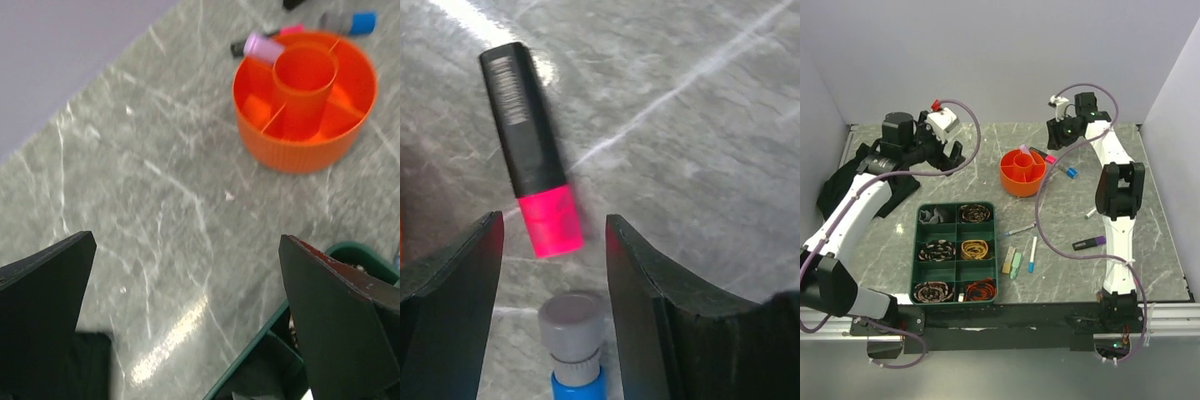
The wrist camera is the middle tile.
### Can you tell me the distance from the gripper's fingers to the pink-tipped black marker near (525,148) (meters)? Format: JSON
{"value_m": 0.058}

